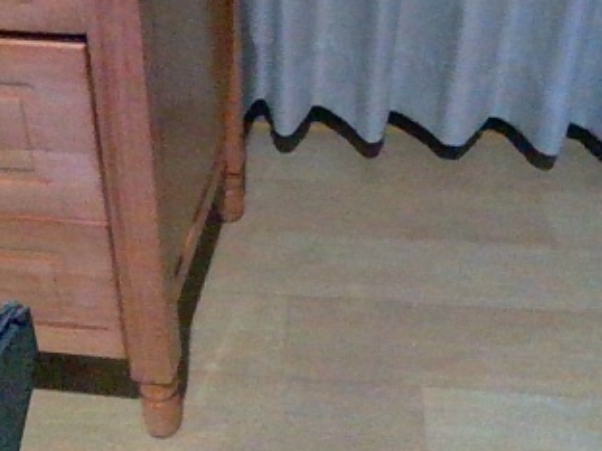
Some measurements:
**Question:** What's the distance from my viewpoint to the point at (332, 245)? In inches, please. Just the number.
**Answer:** 38.9

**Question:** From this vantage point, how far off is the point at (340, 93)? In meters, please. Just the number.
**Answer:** 1.120

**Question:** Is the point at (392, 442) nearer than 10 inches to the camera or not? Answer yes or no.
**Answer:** No.

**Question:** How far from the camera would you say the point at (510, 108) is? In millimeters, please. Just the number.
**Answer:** 1132

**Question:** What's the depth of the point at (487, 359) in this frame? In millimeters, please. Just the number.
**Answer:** 839

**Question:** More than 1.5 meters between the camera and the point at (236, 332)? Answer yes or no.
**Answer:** No.

